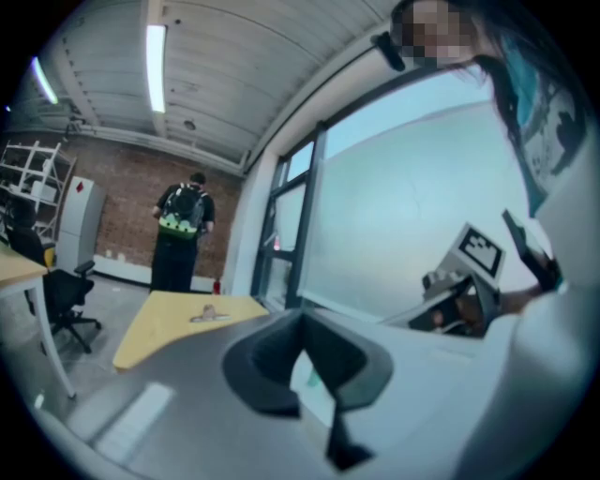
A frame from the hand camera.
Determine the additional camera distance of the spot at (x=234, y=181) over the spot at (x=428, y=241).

212 centimetres behind.

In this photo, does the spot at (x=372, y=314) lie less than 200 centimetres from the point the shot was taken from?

Yes

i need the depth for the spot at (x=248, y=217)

It's about 184 centimetres away.

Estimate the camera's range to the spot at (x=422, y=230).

Maybe 59 centimetres.

